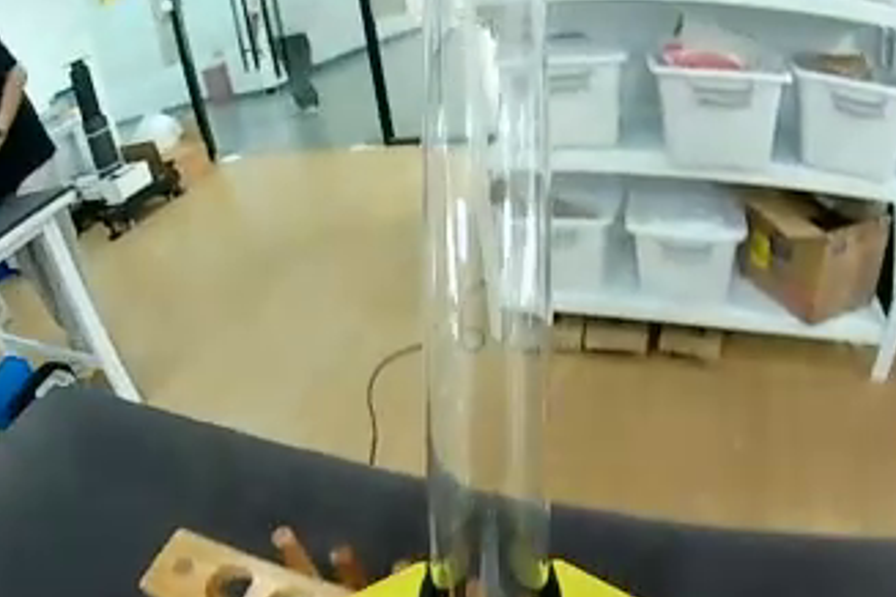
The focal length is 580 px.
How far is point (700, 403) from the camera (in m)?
1.444
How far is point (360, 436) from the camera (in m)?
1.500
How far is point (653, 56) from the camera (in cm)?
112.1
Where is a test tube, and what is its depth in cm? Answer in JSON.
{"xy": [483, 138], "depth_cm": 9.2}
